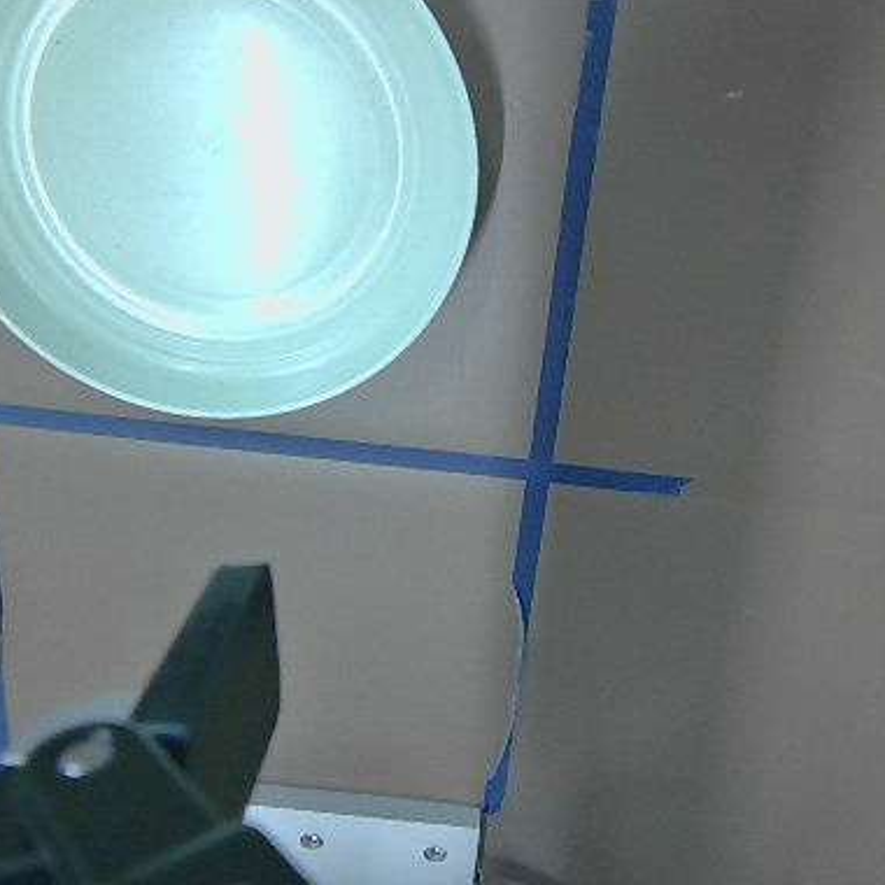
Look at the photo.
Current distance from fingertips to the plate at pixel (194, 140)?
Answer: About 286 mm from the plate at pixel (194, 140).
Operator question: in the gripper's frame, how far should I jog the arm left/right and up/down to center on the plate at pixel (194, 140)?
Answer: Move the gripper 135 mm left and 54 mm up.
